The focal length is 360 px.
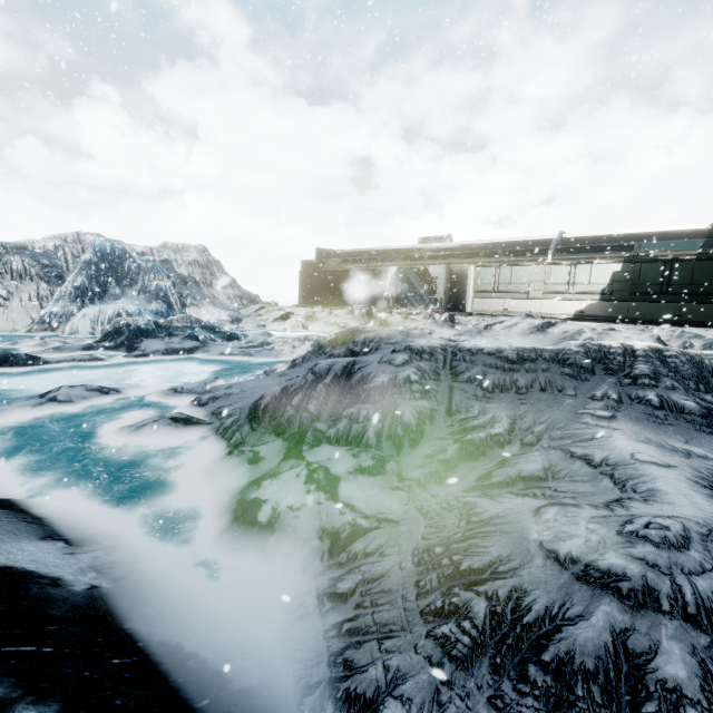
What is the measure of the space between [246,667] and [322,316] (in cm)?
1985

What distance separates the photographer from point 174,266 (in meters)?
26.2

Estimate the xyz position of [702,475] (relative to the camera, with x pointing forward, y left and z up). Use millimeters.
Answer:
(2932, -2845, -976)

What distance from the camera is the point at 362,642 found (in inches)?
86.2

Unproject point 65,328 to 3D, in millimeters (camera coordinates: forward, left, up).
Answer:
(16359, 13369, 1304)

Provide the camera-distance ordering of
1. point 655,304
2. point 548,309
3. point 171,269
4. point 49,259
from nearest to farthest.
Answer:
point 655,304 → point 548,309 → point 49,259 → point 171,269

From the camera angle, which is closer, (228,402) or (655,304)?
(228,402)

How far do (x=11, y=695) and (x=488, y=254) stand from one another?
89.4ft

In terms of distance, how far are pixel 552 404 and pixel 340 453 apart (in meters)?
2.62

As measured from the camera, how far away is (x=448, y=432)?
425cm

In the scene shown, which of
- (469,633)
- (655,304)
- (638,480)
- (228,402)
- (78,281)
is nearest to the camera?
(469,633)

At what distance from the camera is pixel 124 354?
11805mm

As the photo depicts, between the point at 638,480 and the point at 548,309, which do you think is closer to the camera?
the point at 638,480

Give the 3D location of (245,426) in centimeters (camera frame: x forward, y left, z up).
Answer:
(529, 165, -103)

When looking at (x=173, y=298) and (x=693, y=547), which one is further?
(x=173, y=298)

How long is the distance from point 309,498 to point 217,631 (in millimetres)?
1238

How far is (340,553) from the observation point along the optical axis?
2.95 meters

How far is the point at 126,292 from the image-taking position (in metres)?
21.2

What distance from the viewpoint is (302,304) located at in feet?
93.0

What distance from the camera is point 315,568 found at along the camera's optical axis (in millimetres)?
2898

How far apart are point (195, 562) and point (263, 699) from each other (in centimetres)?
148

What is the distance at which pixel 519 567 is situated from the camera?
2160 mm

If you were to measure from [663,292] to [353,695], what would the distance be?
1982 cm
